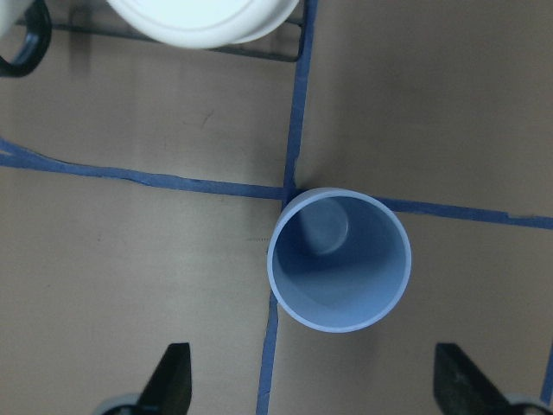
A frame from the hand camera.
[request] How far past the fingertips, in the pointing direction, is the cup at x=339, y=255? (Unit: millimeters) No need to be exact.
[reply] ~151 millimetres.
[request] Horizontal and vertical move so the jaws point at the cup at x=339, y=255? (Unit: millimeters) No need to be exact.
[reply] 33 millimetres right, then 5 millimetres up.
